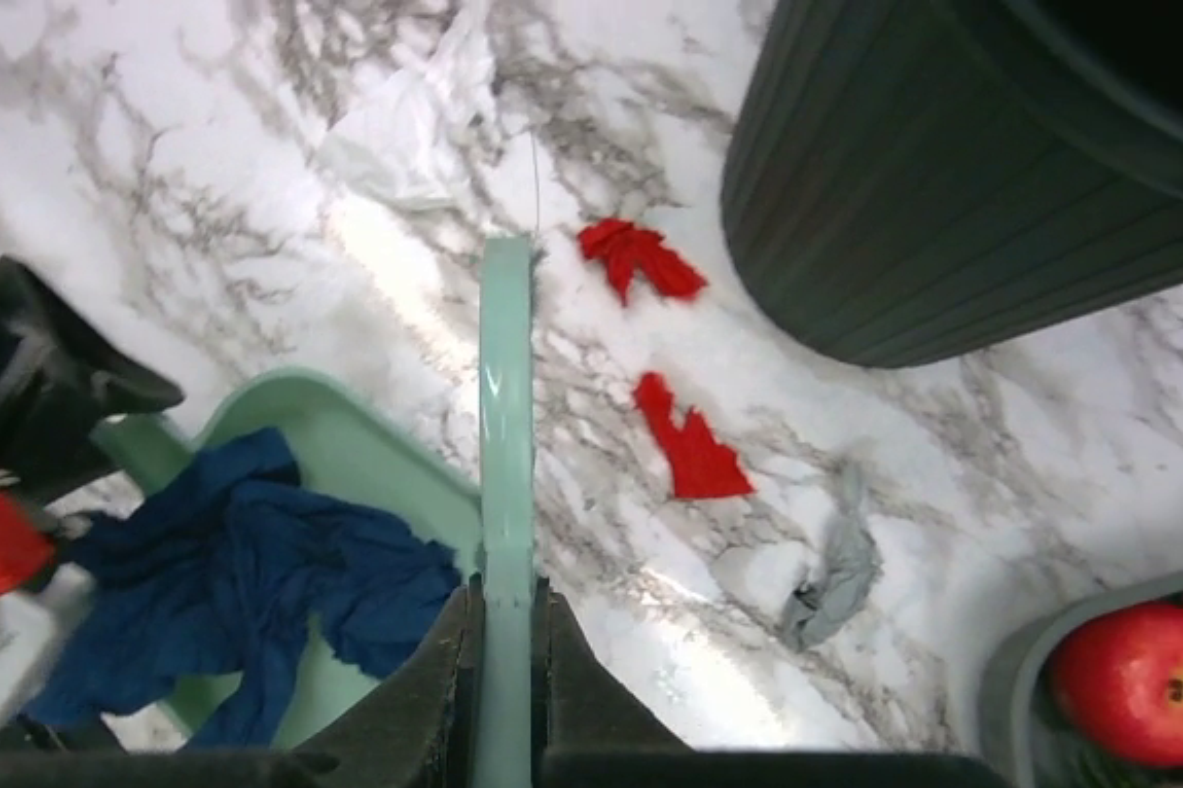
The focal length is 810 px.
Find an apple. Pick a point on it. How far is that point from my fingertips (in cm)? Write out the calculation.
Where the fingertips would meet: at (515, 605), depth ≈ 14.9 cm
Apple: at (1126, 673), depth ≈ 37.1 cm
Ahead = object depth − fingertip depth = 37.1 − 14.9 = 22.2 cm
Right of the fingertips ≈ 27.5 cm
Down from the fingertips ≈ 6.2 cm
Straight-line distance = √(ahead² + right² + down²) = √(22.2² + 27.5² + 6.2²) = 35.9 cm
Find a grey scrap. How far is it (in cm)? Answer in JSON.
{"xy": [823, 601], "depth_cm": 41.6}
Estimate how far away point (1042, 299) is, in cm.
28.4
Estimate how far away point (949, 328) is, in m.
0.340
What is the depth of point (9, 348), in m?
0.211
